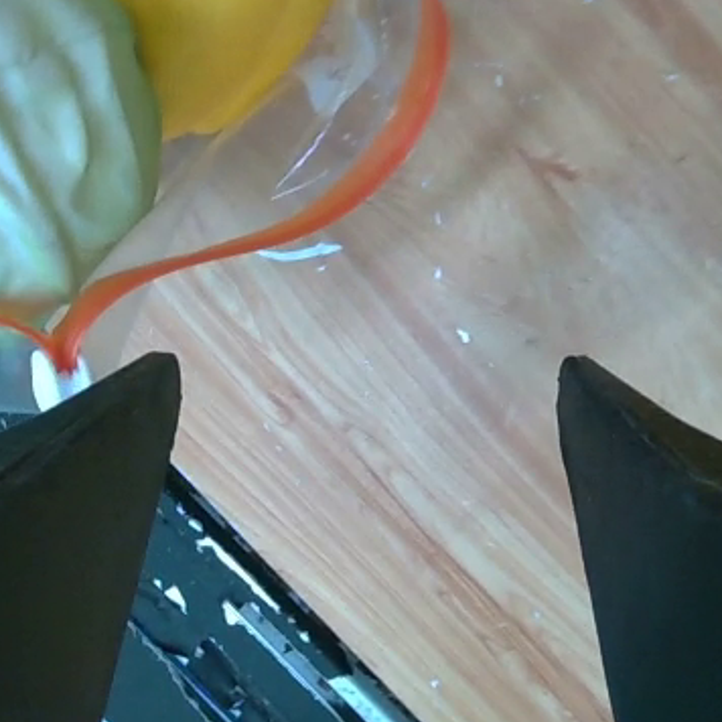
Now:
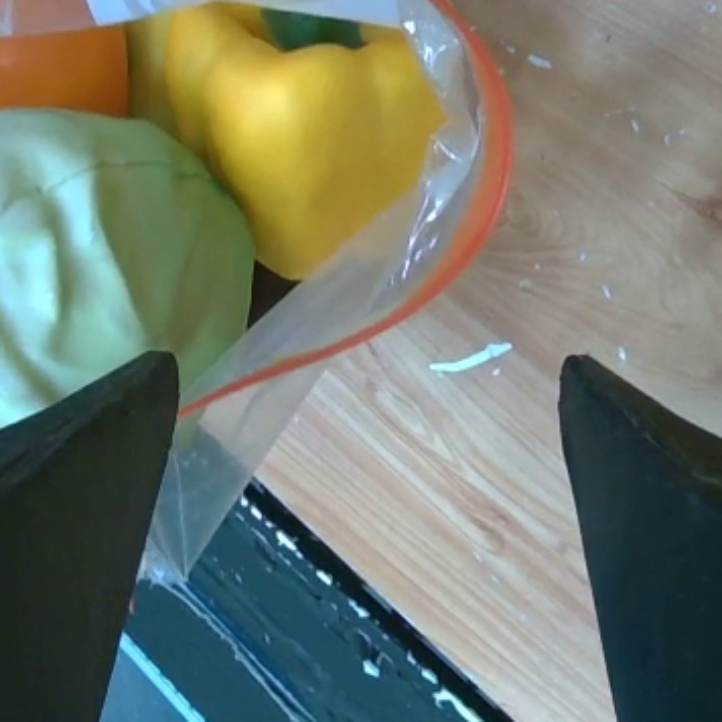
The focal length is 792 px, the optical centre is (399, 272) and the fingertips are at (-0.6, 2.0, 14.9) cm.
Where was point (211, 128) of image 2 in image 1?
out of view
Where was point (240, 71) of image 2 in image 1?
out of view
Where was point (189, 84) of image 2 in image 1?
out of view
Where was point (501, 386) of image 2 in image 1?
[322, 280]
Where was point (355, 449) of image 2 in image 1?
[164, 316]
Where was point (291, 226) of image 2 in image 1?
[198, 101]
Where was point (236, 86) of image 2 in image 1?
out of view
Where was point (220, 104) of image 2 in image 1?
out of view
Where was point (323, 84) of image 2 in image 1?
out of view
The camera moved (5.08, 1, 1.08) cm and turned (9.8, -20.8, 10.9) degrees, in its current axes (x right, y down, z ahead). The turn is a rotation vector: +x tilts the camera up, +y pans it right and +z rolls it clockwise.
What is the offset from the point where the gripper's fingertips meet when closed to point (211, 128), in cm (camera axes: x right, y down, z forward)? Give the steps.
In image 1: out of view, so can't triangulate
Depth by eye ≈ 19.1 cm
Right of the camera = (x - centre x) × depth / focal length = (211 - 399) × 19.1 / 792 = -4.5 cm
Down from the camera = (y - centre y) × depth / focal length = (128 - 272) × 19.1 / 792 = -3.5 cm
Offset = (right, down, depth) - fingertips = (-4.5, -3.5, 19.1) - (-0.6, 2.0, 14.9) = (-3.9, -5.5, 4.2) cm
Between the fingers? no
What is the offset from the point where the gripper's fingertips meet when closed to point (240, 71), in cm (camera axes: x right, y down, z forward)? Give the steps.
In image 1: out of view, so can't triangulate
Depth by eye ≈ 18.3 cm
Right of the camera = (x - centre x) × depth / focal length = (240 - 399) × 18.3 / 792 = -3.7 cm
Down from the camera = (y - centre y) × depth / focal length = (71 - 272) × 18.3 / 792 = -4.6 cm
Offset = (right, down, depth) - fingertips = (-3.7, -4.6, 18.3) - (-0.6, 2.0, 14.9) = (-3.1, -6.6, 3.4) cm
Between the fingers? no
